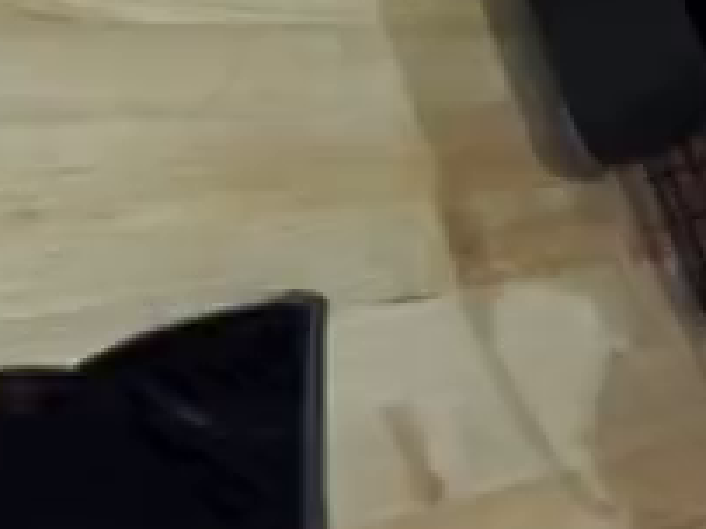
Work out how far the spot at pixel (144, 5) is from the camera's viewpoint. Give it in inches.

21.6

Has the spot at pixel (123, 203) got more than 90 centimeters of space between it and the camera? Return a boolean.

False

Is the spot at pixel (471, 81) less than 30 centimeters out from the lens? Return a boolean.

False

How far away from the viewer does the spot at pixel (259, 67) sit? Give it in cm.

57.2

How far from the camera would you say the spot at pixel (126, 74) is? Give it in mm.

533

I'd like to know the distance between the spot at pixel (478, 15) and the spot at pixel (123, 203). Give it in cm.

24.1

